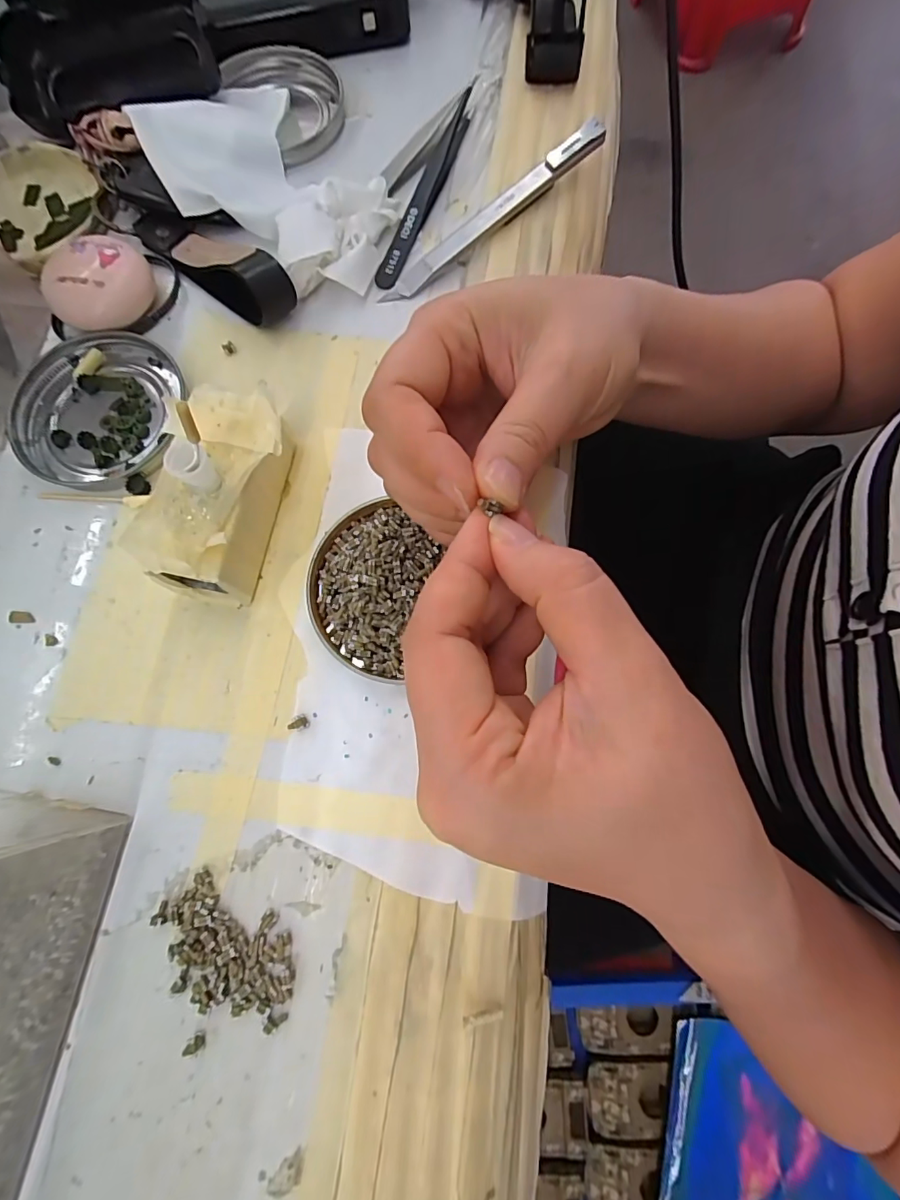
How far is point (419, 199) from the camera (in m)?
0.251
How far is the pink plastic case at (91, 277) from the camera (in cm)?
23.5
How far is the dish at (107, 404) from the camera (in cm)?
22.8
